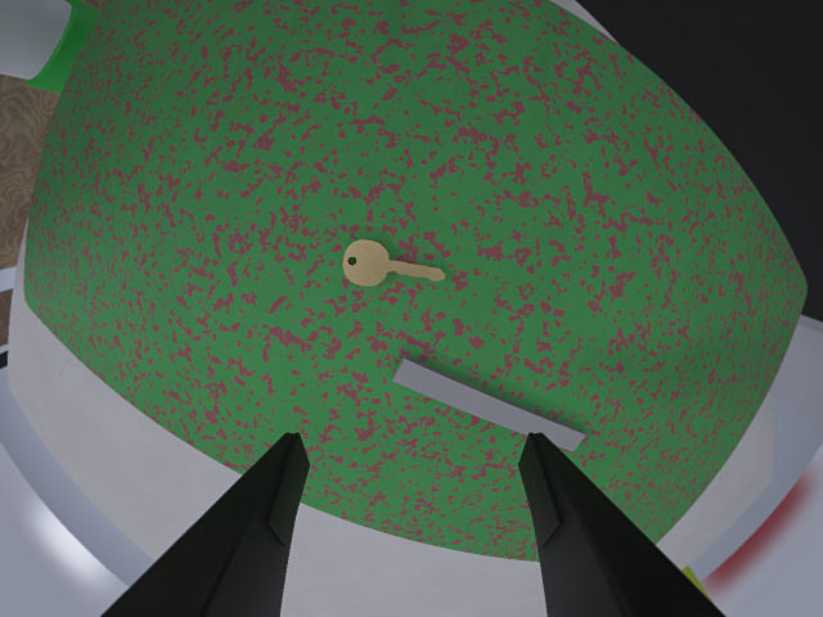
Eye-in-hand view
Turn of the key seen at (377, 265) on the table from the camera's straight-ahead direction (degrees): 80°
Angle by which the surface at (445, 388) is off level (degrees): 0°
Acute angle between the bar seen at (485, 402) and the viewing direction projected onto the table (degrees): 64°
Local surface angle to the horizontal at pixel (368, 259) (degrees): 0°
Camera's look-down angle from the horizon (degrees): 76°
